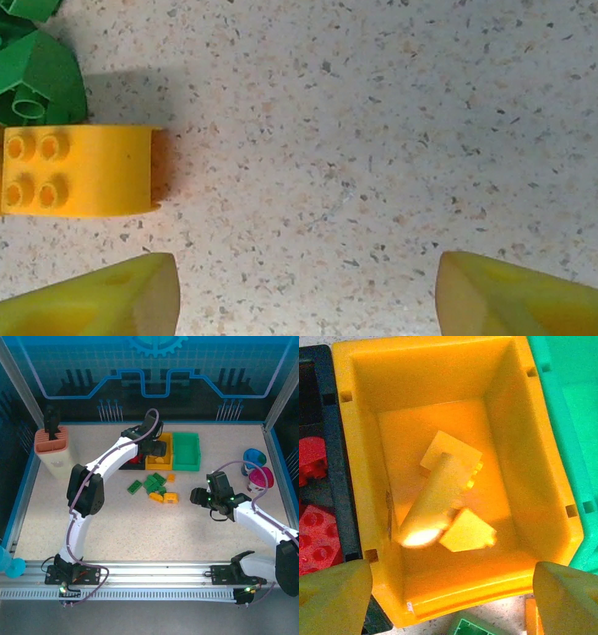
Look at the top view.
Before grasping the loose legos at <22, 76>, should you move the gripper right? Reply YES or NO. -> NO
